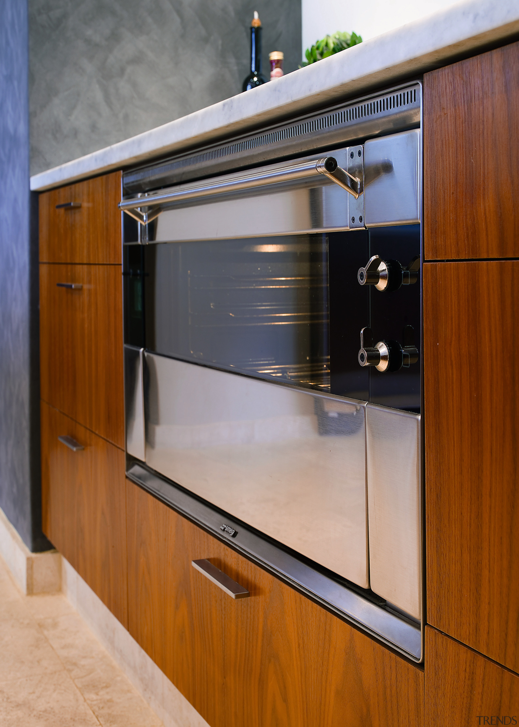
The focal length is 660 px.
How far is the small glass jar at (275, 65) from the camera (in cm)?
179.2
